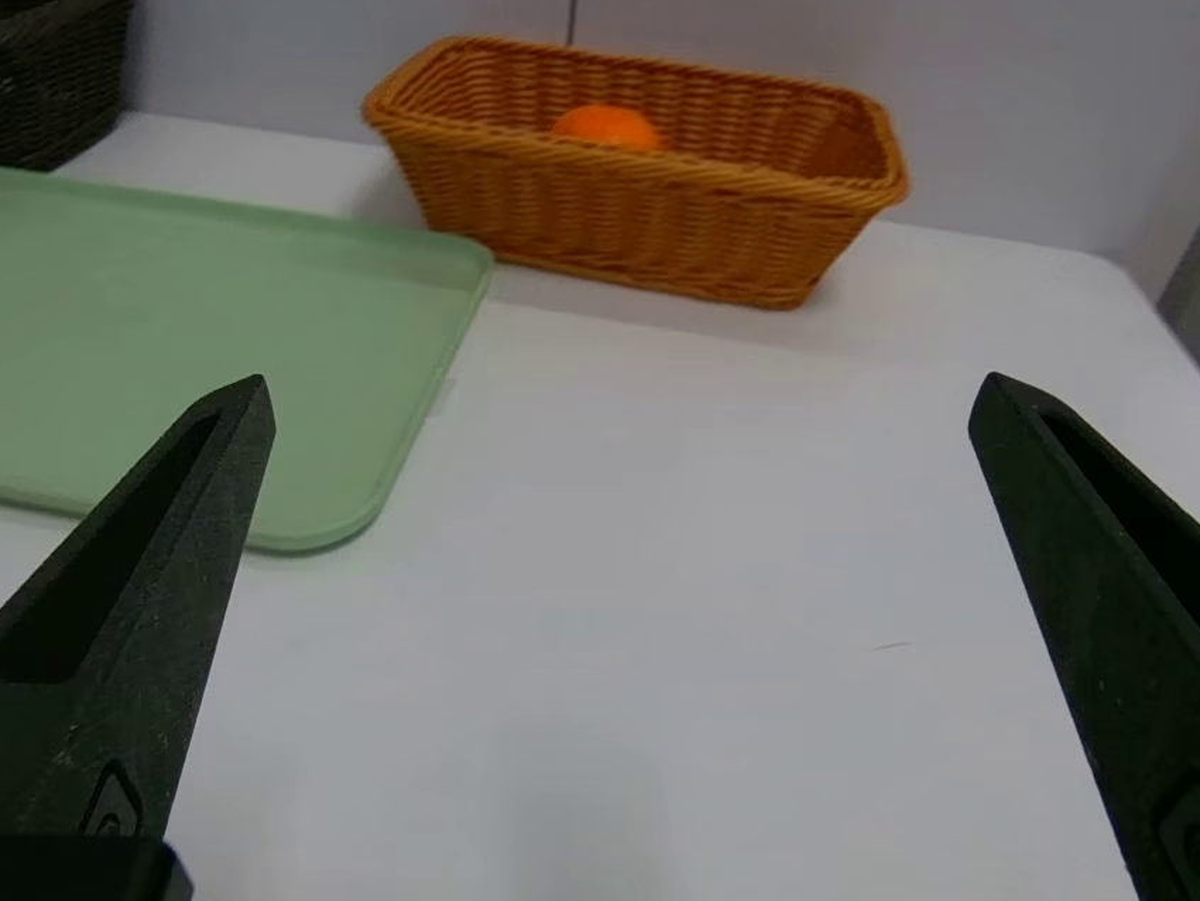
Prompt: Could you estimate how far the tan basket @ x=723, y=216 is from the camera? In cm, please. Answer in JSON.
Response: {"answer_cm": 47.2}

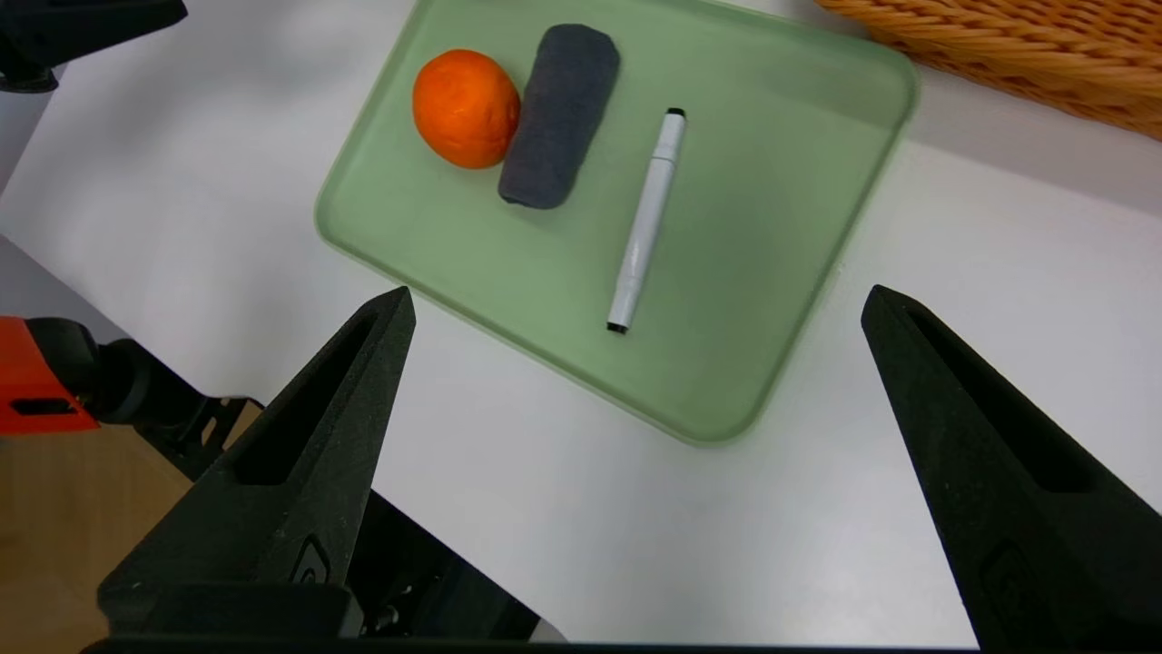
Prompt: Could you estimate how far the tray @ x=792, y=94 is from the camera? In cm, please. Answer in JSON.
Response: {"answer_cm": 37.5}

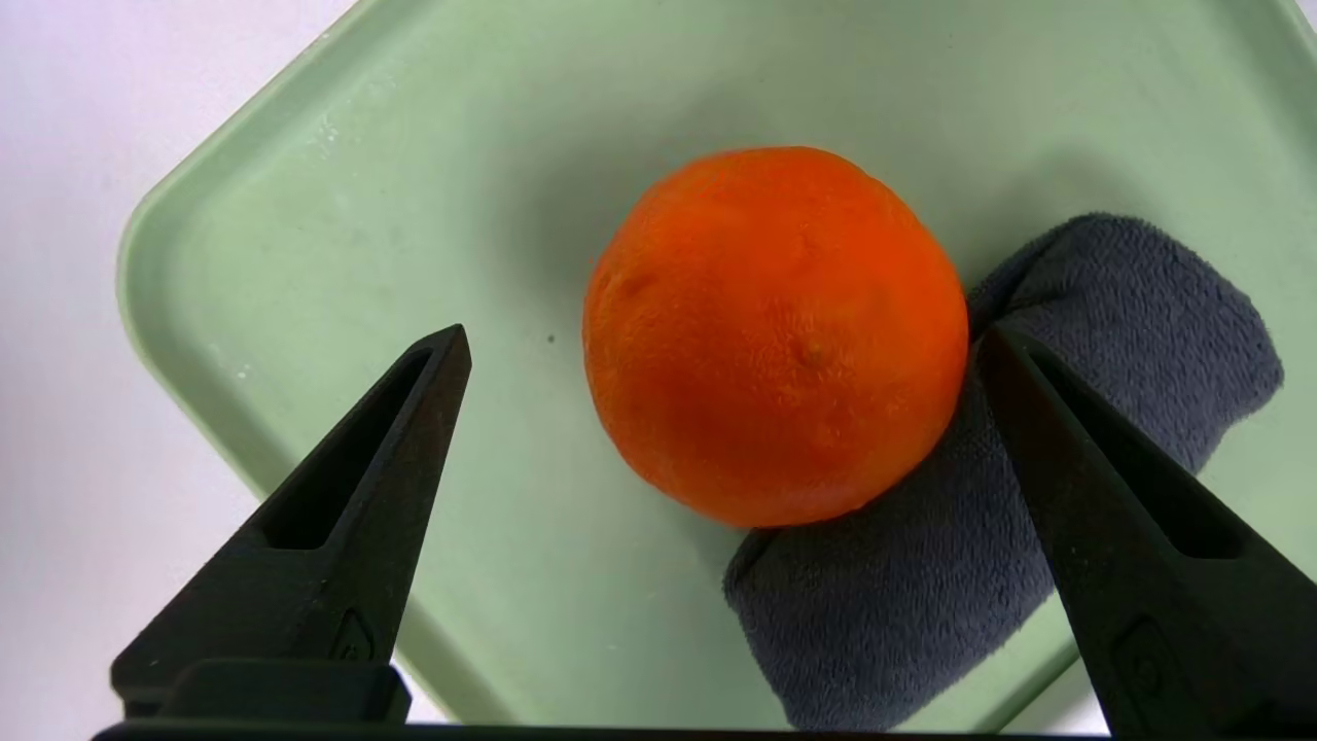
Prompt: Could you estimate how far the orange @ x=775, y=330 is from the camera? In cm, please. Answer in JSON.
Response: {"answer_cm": 10.1}

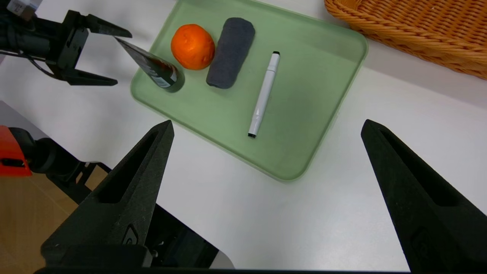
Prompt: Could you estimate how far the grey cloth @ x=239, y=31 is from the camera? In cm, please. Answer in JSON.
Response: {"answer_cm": 40.8}

